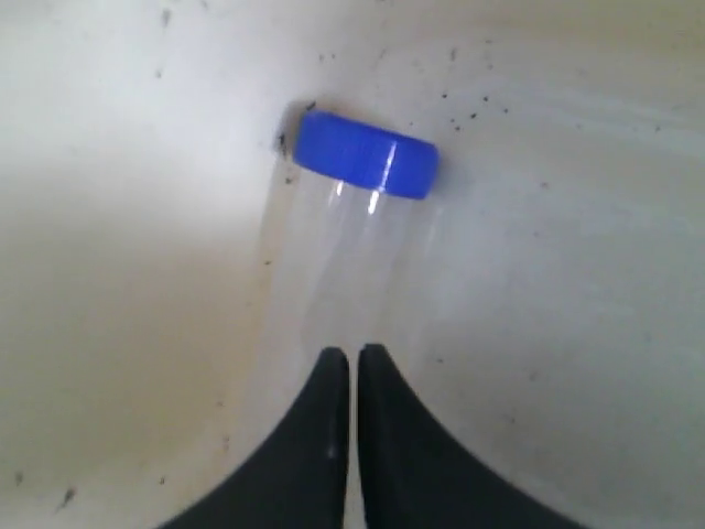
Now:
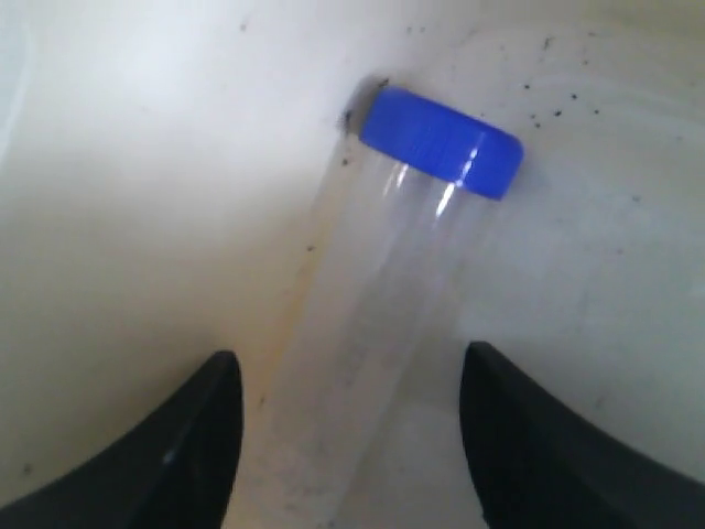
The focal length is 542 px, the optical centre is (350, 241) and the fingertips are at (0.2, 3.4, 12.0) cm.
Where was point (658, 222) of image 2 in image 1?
[564, 203]
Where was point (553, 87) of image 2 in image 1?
[466, 93]
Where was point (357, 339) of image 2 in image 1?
[313, 340]
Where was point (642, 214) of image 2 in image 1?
[551, 197]
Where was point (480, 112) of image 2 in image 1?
[409, 122]
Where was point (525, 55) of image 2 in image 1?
[438, 67]
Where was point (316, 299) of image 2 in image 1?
[272, 308]
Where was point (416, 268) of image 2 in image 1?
[356, 270]
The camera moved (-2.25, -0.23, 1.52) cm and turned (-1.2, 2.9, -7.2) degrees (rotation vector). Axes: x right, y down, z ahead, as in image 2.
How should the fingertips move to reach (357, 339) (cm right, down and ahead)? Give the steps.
Match in image 1: (313, 340)
Lens distortion: small
Corrected for the turn = (313, 340) rotated by (1.2, -2.9, 7.2) degrees = (274, 322)
Disparity in x = 274 - 357 = -83 px
Pixels from centre = 274 - 350 = -76 px
Depth = (focal length * move right - pixels from centre * move ahead) / disparity = (542 * (-2.25) - (-76) * 1.52) / (-83) = (-1219.5 - (-115.52)) / (-83) = -1103.98 / (-83) = 13.3 cm
Right of the camera = (x - centre x) * depth / focal length = (357 - 350) * 13.3 / 542 = 0.2 cm
Down from the camera = (y - centre y) * depth / focal length = (339 - 241) * 13.3 / 542 = 2.4 cm
From the fingertips = (right, down, depth) - fingertips = (0.2, 2.4, 13.3) - (0.2, 3.4, 12.0) = (0.0, -1.0, 1.3) cm
If I closed now, would that point be between the fingertips? no
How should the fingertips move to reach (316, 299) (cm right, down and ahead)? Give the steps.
Match in image 1: (272, 308)
Lens distortion: small
Corrected for the turn = (272, 308) rotated by (1.2, -2.9, 7.2) degrees = (237, 285)
Disparity in x = 237 - 316 = -79 px
Pixels from centre = 237 - 350 = -113 px
Depth = (focal length * move right - pixels from centre * move ahead) / disparity = (542 * (-2.25) - (-113) * 1.52) / (-79) = (-1219.5 - (-171.76)) / (-79) = -1047.74 / (-79) = 13.3 cm
Right of the camera = (x - centre x) * depth / focal length = (316 - 350) * 13.3 / 542 = -0.8 cm
Down from the camera = (y - centre y) * depth / focal length = (299 - 241) * 13.3 / 542 = 1.4 cm
From the fingertips = (right, down, depth) - fingertips = (-0.8, 1.4, 13.3) - (0.2, 3.4, 12.0) = (-1.0, -2.0, 1.3) cm
If I closed now, would that point be between the fingertips? no
